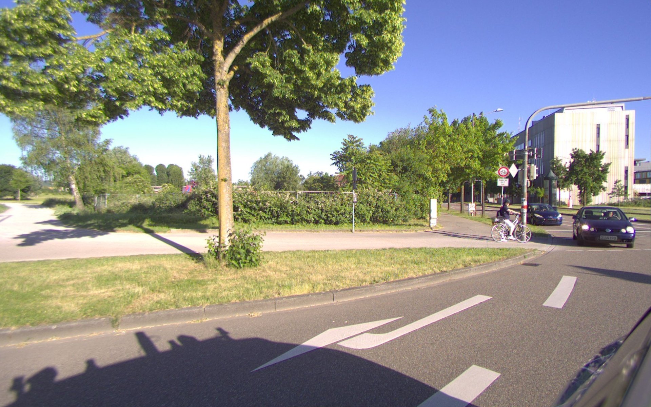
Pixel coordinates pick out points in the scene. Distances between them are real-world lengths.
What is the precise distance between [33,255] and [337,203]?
14.0 metres

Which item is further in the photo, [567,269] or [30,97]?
[567,269]

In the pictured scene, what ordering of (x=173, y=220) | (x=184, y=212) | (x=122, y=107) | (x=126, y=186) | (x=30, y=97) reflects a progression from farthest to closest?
(x=126, y=186) > (x=184, y=212) > (x=173, y=220) > (x=122, y=107) > (x=30, y=97)

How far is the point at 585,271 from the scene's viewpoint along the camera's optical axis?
301 inches

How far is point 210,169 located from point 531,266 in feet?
244

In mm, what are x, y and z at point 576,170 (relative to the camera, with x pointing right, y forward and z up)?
(46376, 61115, 5026)

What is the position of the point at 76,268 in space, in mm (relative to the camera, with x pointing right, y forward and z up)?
(-5071, 6986, -1365)

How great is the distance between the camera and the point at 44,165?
89.1ft

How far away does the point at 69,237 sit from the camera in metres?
10.9

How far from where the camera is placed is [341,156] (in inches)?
944

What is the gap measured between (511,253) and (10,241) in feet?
47.2

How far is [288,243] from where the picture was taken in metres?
10.8

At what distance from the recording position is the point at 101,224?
14.4 meters

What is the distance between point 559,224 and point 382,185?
40.0ft

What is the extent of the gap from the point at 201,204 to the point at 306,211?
6.54m

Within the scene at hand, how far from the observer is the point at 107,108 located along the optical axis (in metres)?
6.19

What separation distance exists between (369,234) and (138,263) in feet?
28.8

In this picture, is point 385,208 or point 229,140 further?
point 385,208

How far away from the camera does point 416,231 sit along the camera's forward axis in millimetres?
15455

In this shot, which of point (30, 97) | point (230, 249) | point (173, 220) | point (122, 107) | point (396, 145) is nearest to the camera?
point (30, 97)

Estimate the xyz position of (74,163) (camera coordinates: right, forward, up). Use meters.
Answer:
(-20.85, 28.42, 2.93)

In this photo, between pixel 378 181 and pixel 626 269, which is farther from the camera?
pixel 378 181

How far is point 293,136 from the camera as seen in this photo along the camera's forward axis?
8.10 metres
